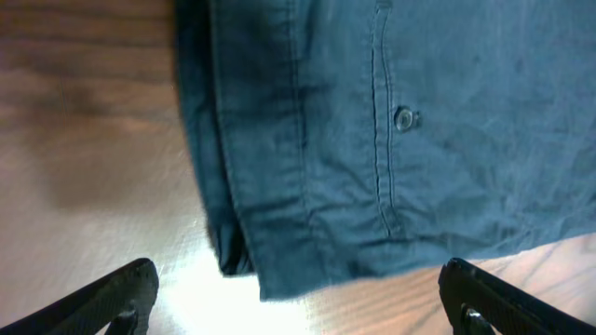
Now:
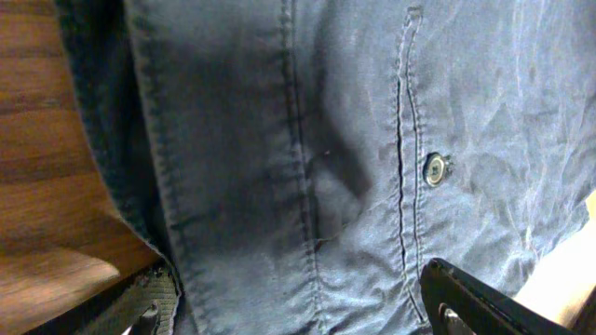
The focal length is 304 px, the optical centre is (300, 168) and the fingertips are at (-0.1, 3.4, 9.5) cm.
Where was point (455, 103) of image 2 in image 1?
[429, 76]
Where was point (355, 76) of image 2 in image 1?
[331, 39]
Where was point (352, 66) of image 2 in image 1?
[328, 31]
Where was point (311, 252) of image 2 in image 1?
[300, 147]
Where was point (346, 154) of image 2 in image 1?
[326, 89]
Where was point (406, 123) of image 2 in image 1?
[379, 80]
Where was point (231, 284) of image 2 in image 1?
[249, 152]
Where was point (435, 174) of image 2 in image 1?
[404, 122]
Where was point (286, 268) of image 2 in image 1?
[283, 153]
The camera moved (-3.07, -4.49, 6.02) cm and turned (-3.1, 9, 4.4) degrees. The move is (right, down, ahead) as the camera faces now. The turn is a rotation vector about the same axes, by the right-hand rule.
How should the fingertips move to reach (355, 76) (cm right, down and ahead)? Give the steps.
In image 1: (331, 39)
Lens distortion: small
Without the rotation = (331, 39) rotated by (3.1, -9, -4.4) degrees = (272, 19)
Parallax in x = 272 - 355 = -83 px
Pixels from centre = 272 - 300 = -28 px
Depth = (focal length · move right - pixels from centre · move ahead) / parallax = (304 · (-3.07) - (-28) · 6.02) / (-83) = (-933.28 - (-168.56)) / (-83) = -764.72 / (-83) = 9.2 cm
Right of the camera = (x - centre x) · depth / focal length = (355 - 300) · 9.2 / 304 = 1.7 cm
Down from the camera = (y - centre y) · depth / focal length = (76 - 168) · 9.2 / 304 = -2.8 cm
From the fingertips = (right, down, depth) - fingertips = (1.7, -2.8, 9.2) - (-0.1, 3.4, 9.5) = (1.8, -6.2, -0.3) cm
If I closed now, would that point be between the fingertips? no
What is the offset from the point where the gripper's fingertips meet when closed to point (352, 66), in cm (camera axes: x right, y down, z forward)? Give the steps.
In image 1: (328, 31)
Lens distortion: small
Without the rotation = (328, 31) rotated by (3.1, -9, -4.4) degrees = (269, 11)
Parallax in x = 269 - 352 = -83 px
Pixels from centre = 269 - 300 = -31 px
Depth = (focal length · move right - pixels from centre · move ahead) / parallax = (304 · (-3.07) - (-31) · 6.02) / (-83) = (-933.28 - (-186.62)) / (-83) = -746.66 / (-83) = 9.0 cm
Right of the camera = (x - centre x) · depth / focal length = (352 - 300) · 9.0 / 304 = 1.5 cm
Down from the camera = (y - centre y) · depth / focal length = (66 - 168) · 9.0 / 304 = -3.0 cm
From the fingertips = (right, down, depth) - fingertips = (1.5, -3.0, 9.0) - (-0.1, 3.4, 9.5) = (1.6, -6.4, -0.5) cm
If I closed now, would that point be between the fingertips? no
